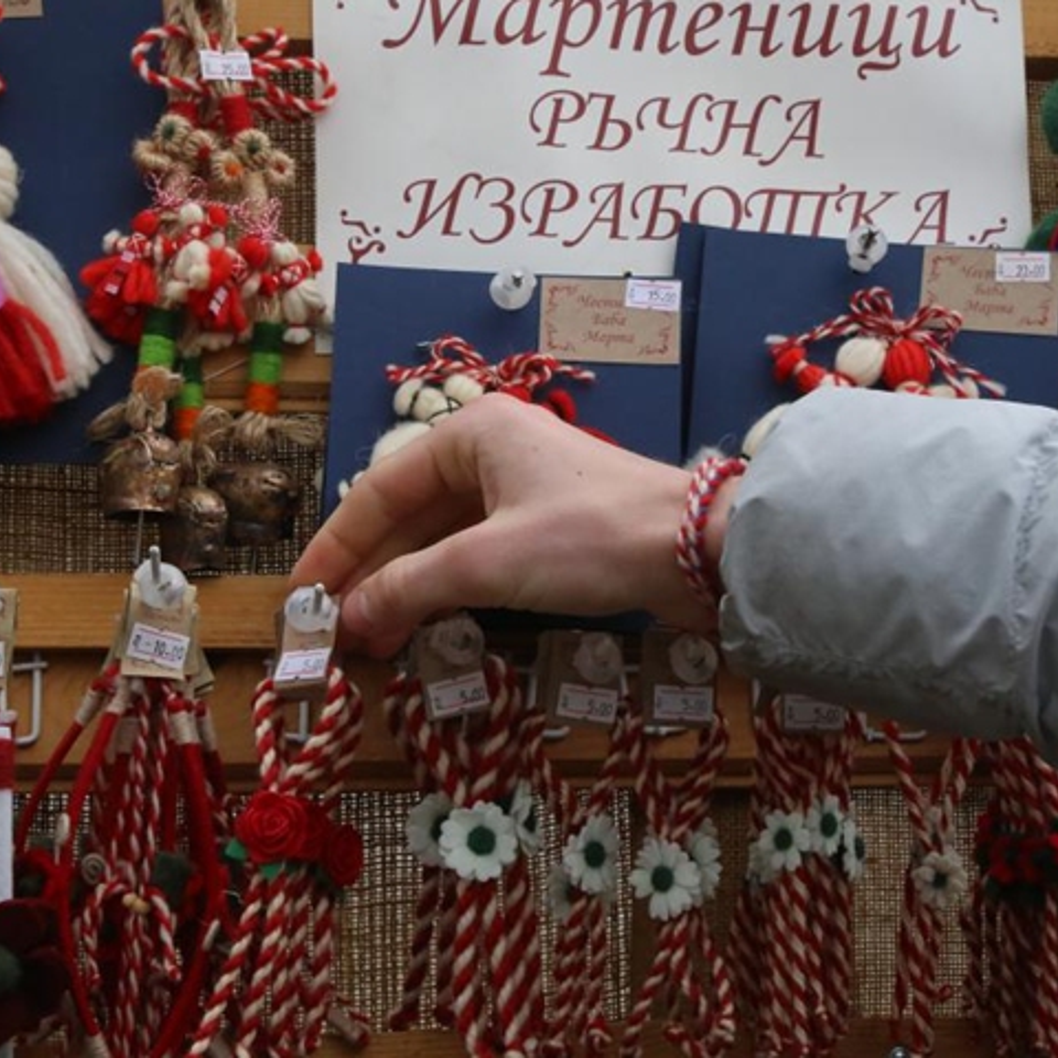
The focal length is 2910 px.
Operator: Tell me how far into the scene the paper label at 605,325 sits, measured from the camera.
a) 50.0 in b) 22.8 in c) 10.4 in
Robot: a
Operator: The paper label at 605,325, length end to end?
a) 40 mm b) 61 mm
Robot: b
